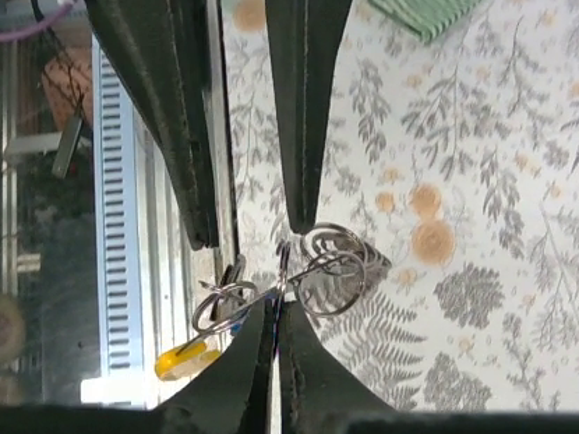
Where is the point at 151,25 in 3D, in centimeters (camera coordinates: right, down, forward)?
(-2.7, -3.8, 10.9)

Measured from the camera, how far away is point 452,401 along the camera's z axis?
1.585 feet

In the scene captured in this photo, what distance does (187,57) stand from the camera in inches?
4.45

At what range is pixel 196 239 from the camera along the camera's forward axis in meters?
0.134

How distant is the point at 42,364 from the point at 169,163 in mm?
445

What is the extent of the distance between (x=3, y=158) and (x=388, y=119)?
1.246ft

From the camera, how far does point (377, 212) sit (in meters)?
0.518

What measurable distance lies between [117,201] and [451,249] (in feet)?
1.045

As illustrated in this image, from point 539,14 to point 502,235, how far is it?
0.758 ft

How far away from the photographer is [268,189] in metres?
0.524

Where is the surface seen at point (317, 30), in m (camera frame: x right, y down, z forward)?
(0.006, -0.039, 0.116)

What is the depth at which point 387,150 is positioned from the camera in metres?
0.530

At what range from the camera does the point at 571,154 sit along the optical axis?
1.732 feet

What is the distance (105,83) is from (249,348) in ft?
1.647

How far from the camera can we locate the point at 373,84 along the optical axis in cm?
54.4

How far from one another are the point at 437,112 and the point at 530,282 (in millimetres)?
184

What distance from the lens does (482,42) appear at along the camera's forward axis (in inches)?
21.72

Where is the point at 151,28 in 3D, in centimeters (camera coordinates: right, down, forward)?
(-2.7, -3.7, 10.9)

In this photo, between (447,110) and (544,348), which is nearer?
(544,348)

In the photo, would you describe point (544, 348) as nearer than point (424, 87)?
Yes
